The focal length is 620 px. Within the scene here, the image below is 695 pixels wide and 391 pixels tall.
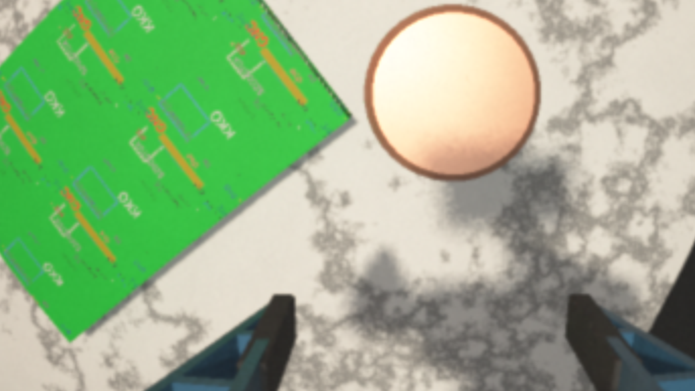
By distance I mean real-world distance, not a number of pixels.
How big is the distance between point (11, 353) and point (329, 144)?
0.29 m

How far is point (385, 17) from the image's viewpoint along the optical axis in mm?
346

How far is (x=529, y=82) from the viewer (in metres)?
0.24

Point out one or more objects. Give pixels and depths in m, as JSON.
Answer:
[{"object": "book", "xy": [134, 120], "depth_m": 0.340}, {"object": "can", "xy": [452, 92], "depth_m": 0.245}]

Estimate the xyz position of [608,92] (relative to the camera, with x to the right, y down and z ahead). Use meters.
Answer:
(0.156, -0.062, 0.346)

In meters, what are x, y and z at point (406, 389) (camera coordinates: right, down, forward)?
(0.038, 0.129, 0.398)

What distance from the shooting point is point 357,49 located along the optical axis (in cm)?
35.1

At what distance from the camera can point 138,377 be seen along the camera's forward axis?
0.41 metres

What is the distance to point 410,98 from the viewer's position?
0.25m

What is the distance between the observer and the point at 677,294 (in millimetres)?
1059

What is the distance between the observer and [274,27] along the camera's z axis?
12.74 inches

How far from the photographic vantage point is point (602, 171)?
1.171 ft

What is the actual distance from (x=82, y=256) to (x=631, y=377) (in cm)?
33.2
